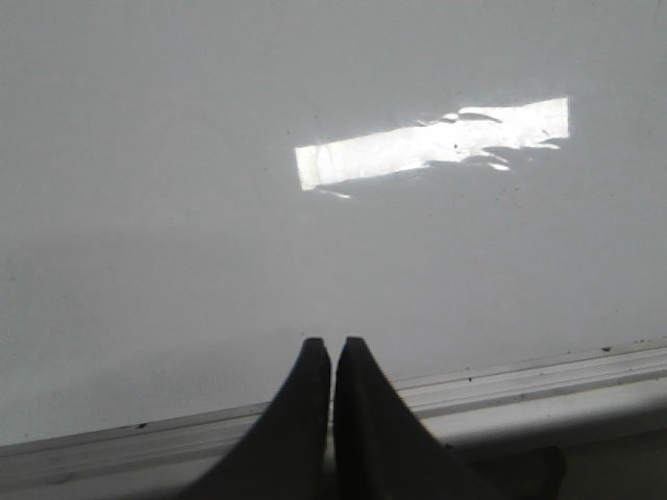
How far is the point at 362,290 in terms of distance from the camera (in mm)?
166

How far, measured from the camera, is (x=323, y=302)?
16.4 cm

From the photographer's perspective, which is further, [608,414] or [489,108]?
[489,108]

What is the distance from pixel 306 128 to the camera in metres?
0.179

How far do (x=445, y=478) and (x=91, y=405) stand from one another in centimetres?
12.5

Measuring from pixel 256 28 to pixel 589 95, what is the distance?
122 millimetres

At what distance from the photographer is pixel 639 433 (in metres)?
0.156

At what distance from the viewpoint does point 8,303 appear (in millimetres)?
160

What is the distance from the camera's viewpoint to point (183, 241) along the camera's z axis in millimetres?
167

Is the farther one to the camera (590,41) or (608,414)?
(590,41)

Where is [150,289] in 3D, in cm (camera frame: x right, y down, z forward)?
(-5.8, 1.9, 16.3)

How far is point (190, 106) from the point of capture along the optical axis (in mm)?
180

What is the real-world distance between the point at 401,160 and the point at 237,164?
0.187ft

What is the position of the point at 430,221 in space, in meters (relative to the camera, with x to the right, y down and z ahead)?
(0.033, -0.003, 0.173)

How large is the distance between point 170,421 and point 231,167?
8.2 centimetres

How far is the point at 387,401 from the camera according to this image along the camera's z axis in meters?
0.086

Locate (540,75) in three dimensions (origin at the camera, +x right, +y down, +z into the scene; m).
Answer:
(0.075, -0.056, 0.188)

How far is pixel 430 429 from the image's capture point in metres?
0.145

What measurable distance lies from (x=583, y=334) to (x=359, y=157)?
0.092m

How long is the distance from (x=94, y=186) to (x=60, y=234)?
1.8 cm
